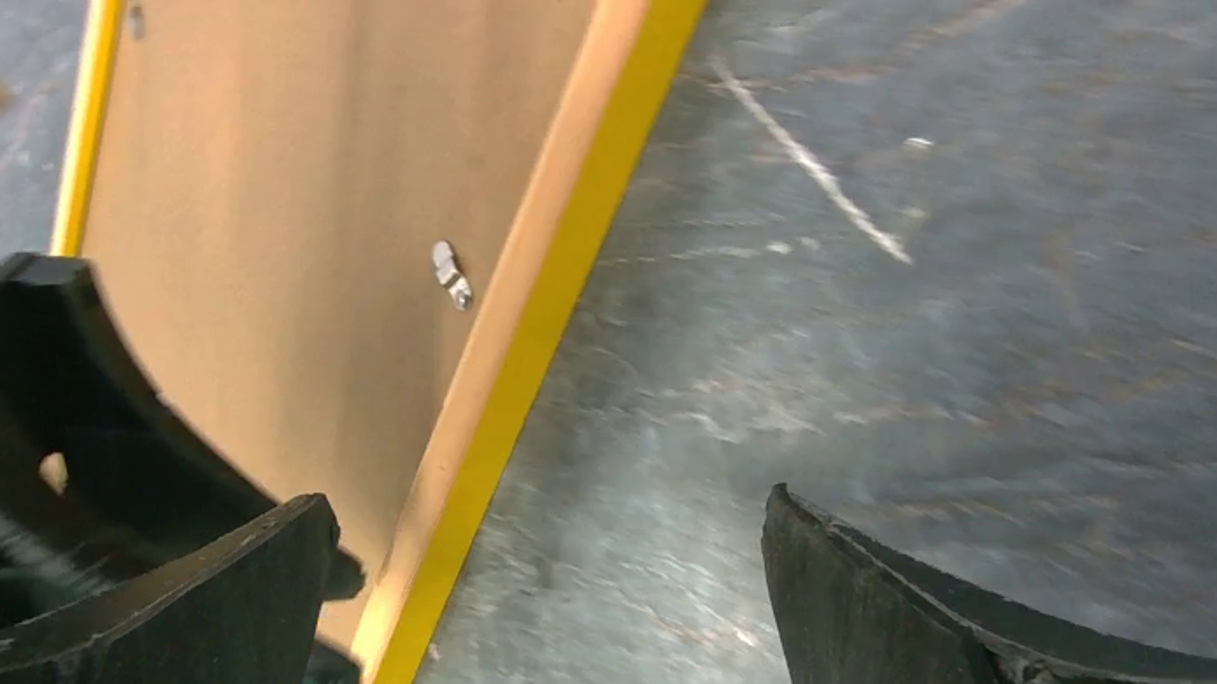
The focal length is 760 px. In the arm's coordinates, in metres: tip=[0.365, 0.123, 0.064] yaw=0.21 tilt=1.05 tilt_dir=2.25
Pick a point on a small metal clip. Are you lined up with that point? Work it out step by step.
Small metal clip: at (444, 262)
Where the gripper would land if lowered vertically: (682, 489)
Gap right in the picture ≈ -0.082 m
Gap up in the picture ≈ 0.068 m
Picture right, in the arm's axes = (cos(yaw), sin(yaw)) = (cos(0.21), sin(0.21)) = (0.978, 0.208)
Picture up, in the arm's axes = (-sin(yaw), cos(yaw)) = (-0.208, 0.978)
Move = gap right × picture right + gap up × picture up = -0.082 × (0.978, 0.208) + 0.068 × (-0.208, 0.978) = (-0.094, 0.049) m
Target = tip + move = (0.365, 0.123) + (-0.094, 0.049) = (0.271, 0.172) m
Length of the move = √((-0.094)² + 0.049²) = 0.106 m
Lined up (within 0.02 m)? 0.106 ≥ 0.02, so no
